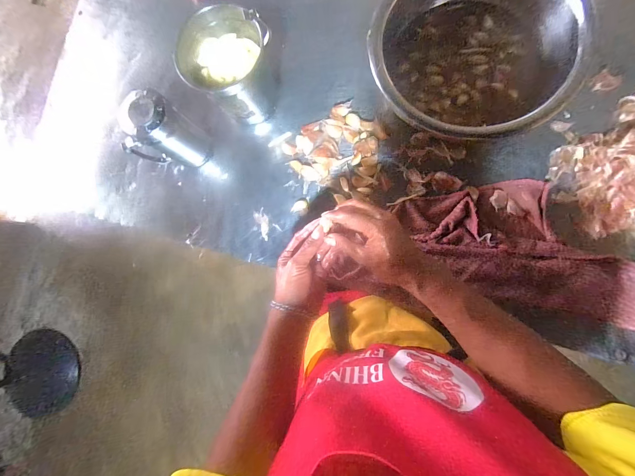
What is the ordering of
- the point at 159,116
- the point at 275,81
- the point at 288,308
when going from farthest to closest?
the point at 275,81
the point at 159,116
the point at 288,308

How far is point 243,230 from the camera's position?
536 millimetres

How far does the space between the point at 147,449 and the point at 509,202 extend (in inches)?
64.88

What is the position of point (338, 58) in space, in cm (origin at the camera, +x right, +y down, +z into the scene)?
(3.9, -33.4, 53.7)

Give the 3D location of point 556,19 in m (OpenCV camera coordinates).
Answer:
(0.334, -0.307, 0.405)

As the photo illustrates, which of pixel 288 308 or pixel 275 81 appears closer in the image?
pixel 288 308

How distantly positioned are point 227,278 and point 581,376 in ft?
4.417

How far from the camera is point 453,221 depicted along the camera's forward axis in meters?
0.463

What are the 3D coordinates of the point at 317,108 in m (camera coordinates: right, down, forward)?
(0.000, -0.241, 0.536)

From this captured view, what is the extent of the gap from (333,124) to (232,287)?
1.138 metres

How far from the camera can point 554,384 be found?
0.305 meters

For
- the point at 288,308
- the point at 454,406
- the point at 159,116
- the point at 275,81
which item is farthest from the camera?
the point at 275,81

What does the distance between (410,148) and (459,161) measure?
0.276 feet

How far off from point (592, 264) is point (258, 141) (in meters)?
0.580

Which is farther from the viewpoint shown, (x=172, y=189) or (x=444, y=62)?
(x=172, y=189)

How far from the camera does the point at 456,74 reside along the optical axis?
476 millimetres

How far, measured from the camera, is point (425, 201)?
485 mm

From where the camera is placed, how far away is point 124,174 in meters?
0.580

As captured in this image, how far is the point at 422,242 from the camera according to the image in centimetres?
47.0

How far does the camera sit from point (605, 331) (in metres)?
0.435

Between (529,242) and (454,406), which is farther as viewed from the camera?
(529,242)

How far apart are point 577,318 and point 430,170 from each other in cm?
31.9

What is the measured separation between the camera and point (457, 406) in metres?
0.249
